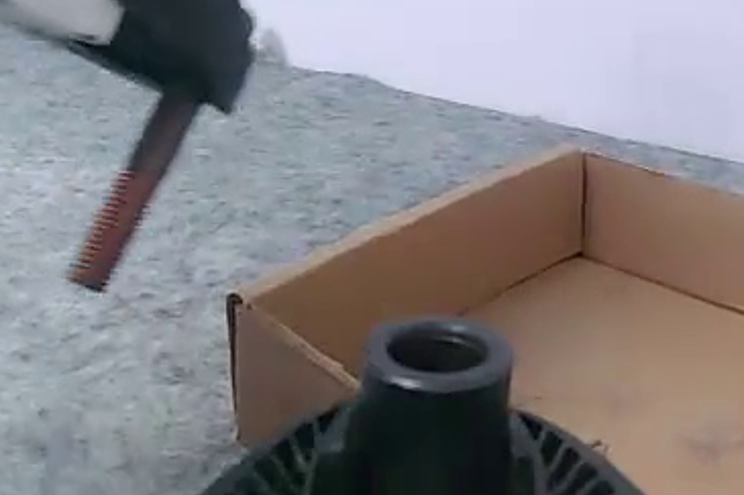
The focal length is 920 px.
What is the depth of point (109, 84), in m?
0.459
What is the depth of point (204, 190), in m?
0.356
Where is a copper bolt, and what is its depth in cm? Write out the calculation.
Location: (123, 210)
Endpoints: (82, 286), (182, 99)
Size in the image = √((182 − 82)² + (286 − 99)²) = 212 px
Real size ≈ 4.6 cm
Distance = focal length × real size ÷ size in the image = 920 × 4.6 ÷ 212 = 20.0 cm
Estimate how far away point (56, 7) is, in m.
0.147
